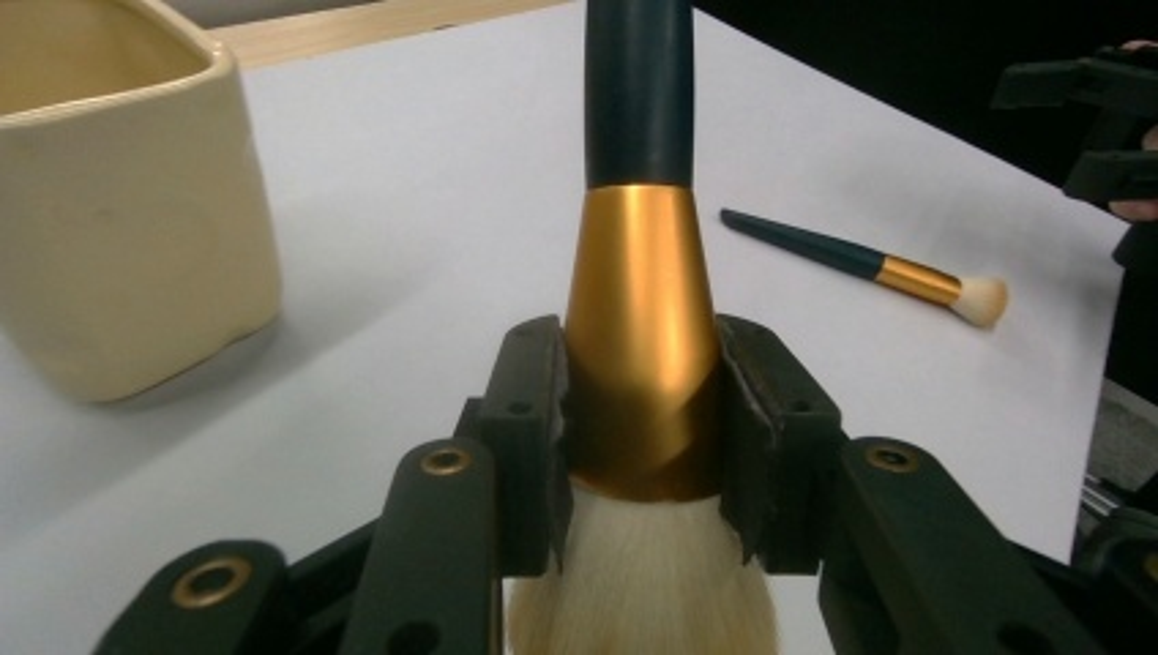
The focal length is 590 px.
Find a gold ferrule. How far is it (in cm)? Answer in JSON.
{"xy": [640, 337], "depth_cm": 7.7}
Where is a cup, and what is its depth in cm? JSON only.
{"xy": [143, 279], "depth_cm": 18.1}
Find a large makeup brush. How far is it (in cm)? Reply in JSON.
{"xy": [654, 590], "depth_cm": 7.7}
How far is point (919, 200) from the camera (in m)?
0.438
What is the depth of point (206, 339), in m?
0.216
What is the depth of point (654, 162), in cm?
7.8
